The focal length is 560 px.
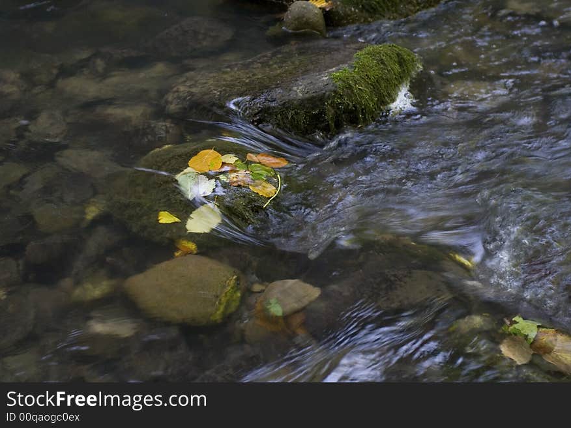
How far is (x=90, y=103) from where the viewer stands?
6.07m

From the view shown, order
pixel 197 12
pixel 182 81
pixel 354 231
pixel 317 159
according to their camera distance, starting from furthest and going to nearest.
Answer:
pixel 197 12
pixel 182 81
pixel 317 159
pixel 354 231

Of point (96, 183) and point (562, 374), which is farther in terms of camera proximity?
point (96, 183)

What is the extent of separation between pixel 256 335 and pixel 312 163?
2022 mm

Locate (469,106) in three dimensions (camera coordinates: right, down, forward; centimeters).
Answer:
(196, -114, 590)

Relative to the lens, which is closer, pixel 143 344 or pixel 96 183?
pixel 143 344

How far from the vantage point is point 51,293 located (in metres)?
3.94

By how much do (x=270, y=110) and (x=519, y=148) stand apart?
7.79ft

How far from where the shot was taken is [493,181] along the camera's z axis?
4.77m

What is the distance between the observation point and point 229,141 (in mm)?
5290

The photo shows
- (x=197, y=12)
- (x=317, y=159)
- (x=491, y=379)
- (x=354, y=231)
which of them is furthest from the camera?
(x=197, y=12)

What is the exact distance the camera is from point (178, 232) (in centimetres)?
427

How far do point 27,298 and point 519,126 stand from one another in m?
4.67

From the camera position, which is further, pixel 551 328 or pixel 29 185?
pixel 29 185

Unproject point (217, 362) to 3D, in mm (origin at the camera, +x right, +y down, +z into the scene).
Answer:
(-421, 918, 3434)

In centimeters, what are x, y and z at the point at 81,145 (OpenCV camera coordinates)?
(-198, -67, 541)

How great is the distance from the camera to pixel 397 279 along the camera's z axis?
387 cm

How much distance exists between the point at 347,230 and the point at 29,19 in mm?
6080

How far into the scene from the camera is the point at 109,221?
452 centimetres

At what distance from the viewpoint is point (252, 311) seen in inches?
146

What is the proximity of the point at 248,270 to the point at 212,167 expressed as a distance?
1107 millimetres

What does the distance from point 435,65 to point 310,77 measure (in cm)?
197
